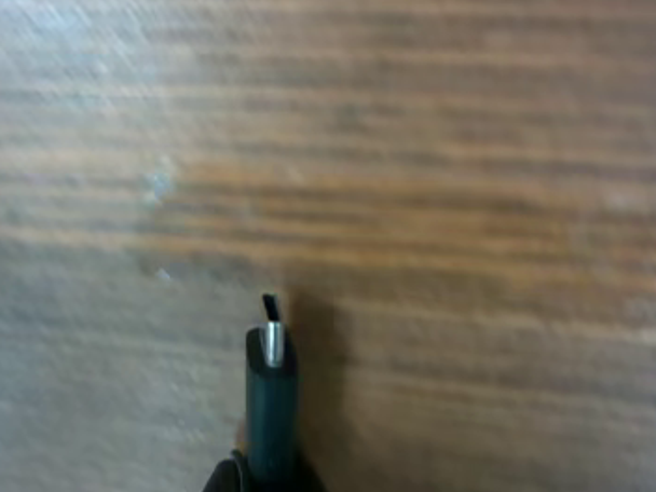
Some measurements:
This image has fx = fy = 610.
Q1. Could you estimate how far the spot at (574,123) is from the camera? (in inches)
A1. 3.0 inches.

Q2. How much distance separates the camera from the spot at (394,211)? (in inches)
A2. 3.2 inches.

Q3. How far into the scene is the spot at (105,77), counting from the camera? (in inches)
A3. 3.2 inches.

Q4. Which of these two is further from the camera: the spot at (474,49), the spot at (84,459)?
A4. The spot at (84,459).

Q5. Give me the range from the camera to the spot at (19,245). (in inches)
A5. 3.5 inches.

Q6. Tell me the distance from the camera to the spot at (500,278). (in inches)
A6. 3.3 inches.

